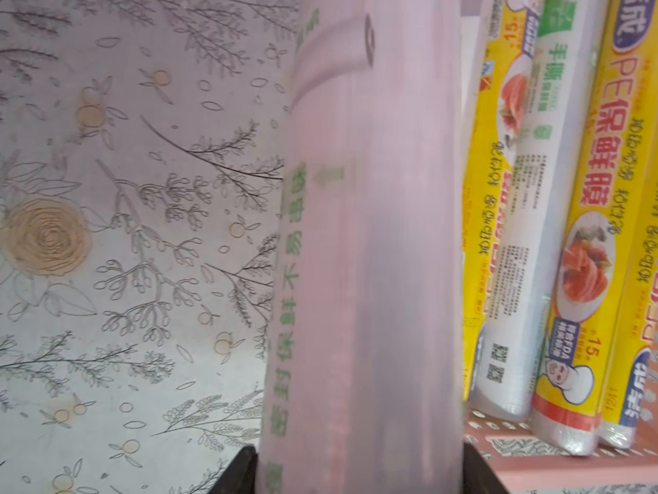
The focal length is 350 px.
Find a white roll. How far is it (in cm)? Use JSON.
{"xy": [571, 28], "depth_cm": 23.3}
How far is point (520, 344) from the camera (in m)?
0.241
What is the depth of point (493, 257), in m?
0.236
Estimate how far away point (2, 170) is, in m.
0.180
